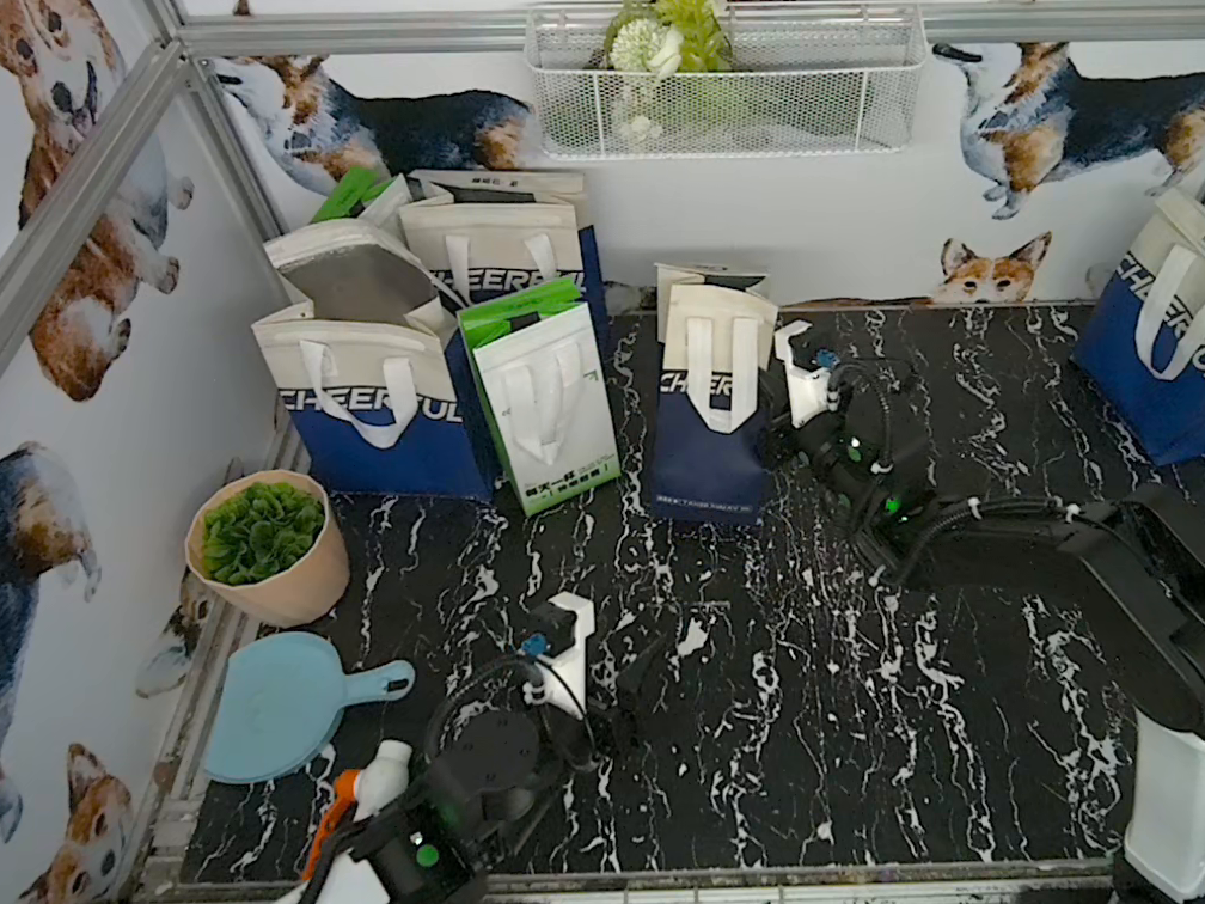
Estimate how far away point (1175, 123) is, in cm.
106.5
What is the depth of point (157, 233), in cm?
91.5
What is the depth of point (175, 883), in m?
0.80
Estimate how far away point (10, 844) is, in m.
0.70
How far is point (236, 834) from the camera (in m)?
0.82
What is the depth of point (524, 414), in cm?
88.8
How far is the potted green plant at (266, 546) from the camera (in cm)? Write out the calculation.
True size ≈ 15.8 cm
Edges: (266, 468), (266, 623)
Size in pixels = 623 - 468 = 155 px
Focal length ≈ 890 px
Depth = focal length · true size / size in pixels = 890 · 15.8 / 155 = 90.7 cm
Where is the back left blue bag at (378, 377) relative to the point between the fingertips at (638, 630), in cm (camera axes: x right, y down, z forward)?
-26.4, -22.7, 8.8
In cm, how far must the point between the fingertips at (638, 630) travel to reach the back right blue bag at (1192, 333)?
68.0
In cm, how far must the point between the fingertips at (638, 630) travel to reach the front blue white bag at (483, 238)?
46.9
